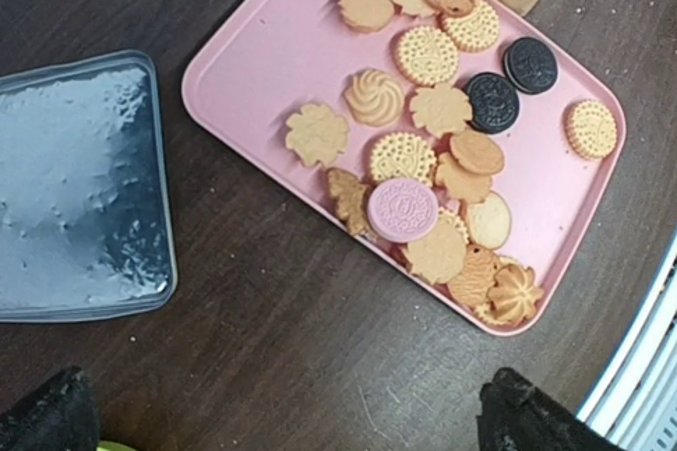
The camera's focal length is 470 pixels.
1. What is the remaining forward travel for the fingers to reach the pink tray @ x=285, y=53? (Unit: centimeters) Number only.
28
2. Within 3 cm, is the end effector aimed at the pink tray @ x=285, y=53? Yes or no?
yes
